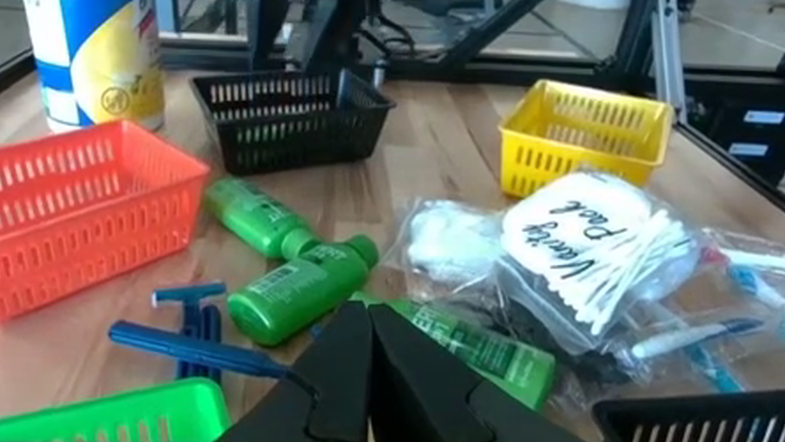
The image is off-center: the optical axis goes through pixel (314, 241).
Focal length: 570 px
[request] Describe the green Pert bottle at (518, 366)'s position with the gripper's fingertips as the reference point: three values x, y, z in mm, camera axes x forward, y left, z up.
[reply] 152, -84, -39
